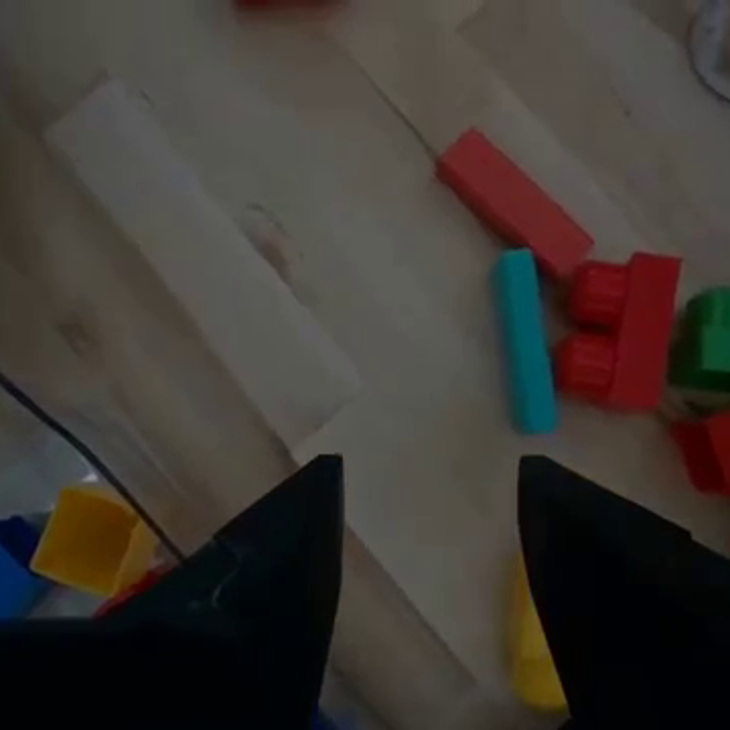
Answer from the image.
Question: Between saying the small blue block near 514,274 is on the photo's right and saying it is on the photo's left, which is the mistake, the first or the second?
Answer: the second

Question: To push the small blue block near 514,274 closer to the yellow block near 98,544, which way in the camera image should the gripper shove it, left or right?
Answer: left

